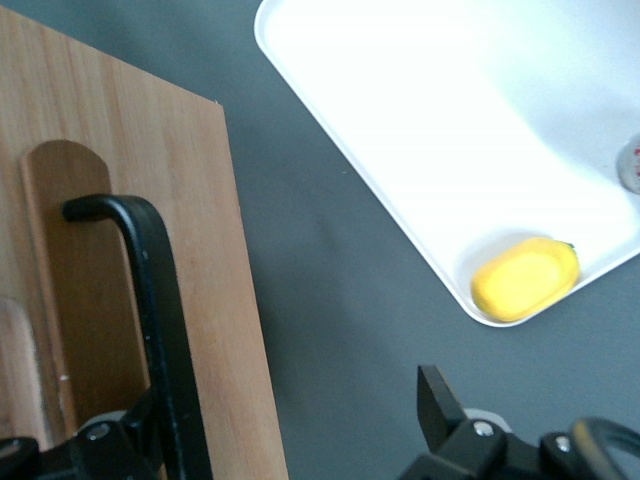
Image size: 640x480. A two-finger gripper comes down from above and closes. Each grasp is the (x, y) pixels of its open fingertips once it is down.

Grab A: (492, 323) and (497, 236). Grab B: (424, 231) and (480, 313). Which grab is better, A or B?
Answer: A

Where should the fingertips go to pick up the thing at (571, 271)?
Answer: [[497, 237], [547, 314]]

